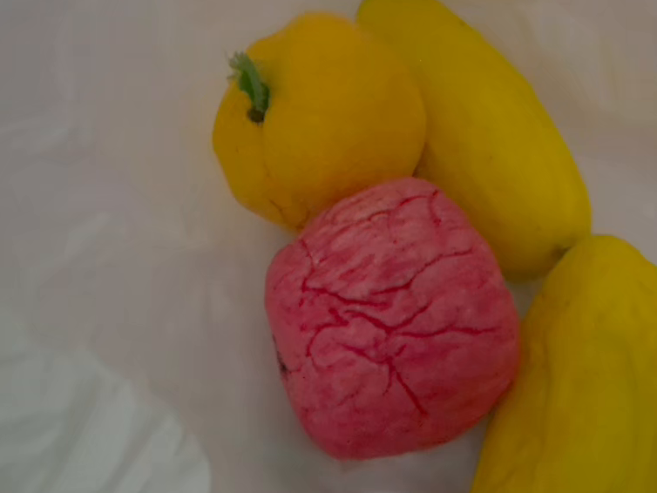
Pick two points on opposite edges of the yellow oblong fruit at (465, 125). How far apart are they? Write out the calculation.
Physical span ~ 4.2 cm
Endpoints: (419, 167), (522, 76)
Span in the image = sqrt((522 - 419)**2 + (167 - 76)**2) = 137 px
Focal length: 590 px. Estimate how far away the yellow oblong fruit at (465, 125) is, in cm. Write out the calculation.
Depth = focal length * physical span / span in the image = 590 * 4.2 / 137 = 18.1 cm
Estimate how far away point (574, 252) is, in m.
0.158
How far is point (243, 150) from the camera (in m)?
0.169
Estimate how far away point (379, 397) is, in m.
0.135
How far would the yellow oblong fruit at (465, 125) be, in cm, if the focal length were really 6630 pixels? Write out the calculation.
Depth = focal length * physical span / span in the image = 6630 * 4.2 / 137 = 203.3 cm
